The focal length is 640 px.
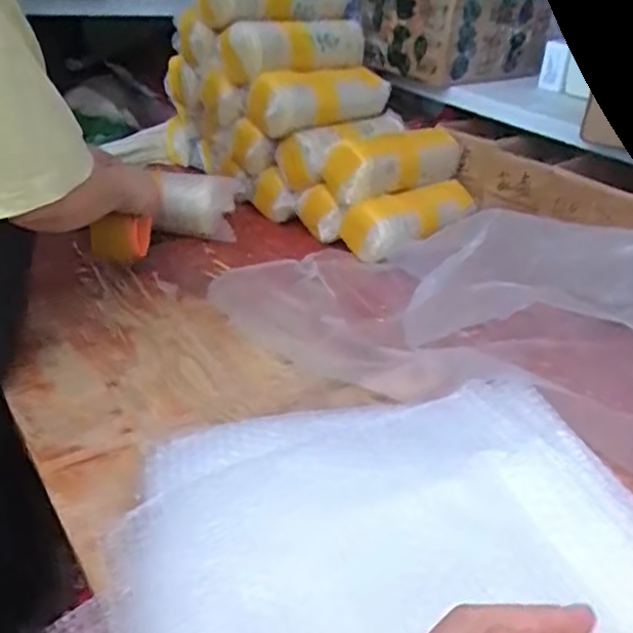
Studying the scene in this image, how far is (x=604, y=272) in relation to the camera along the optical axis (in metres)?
0.704

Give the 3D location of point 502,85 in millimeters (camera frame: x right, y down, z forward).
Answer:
(344, -427, 1183)

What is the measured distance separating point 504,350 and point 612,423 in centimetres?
17.4

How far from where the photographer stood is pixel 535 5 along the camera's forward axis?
120.0 cm

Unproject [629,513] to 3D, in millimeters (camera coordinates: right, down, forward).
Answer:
(219, 138, 447)

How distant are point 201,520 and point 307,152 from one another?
64.5 cm

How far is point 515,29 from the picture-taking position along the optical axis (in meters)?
1.173

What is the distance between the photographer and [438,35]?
1081 millimetres

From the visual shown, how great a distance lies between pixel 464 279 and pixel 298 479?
1.296 ft

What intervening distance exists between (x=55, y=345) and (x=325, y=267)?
0.369 meters

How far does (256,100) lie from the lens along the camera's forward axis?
1.019 m

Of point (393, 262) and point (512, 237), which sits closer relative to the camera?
point (512, 237)

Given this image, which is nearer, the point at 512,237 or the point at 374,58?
the point at 512,237

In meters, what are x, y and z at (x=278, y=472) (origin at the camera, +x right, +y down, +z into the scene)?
(-0.029, 0.116, 0.475)

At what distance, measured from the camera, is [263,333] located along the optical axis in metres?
0.762

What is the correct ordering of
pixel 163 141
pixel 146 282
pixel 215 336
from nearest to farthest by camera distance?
1. pixel 215 336
2. pixel 146 282
3. pixel 163 141

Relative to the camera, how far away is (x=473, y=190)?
1088 mm

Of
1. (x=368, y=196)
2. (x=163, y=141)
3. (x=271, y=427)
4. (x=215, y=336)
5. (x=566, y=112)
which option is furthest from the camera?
(x=163, y=141)

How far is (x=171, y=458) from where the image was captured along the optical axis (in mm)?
515

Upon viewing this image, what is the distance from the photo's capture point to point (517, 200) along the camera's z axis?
96.8cm

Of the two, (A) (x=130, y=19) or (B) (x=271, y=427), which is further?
(A) (x=130, y=19)

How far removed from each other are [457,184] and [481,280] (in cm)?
35.7

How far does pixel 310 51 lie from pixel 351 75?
76 millimetres
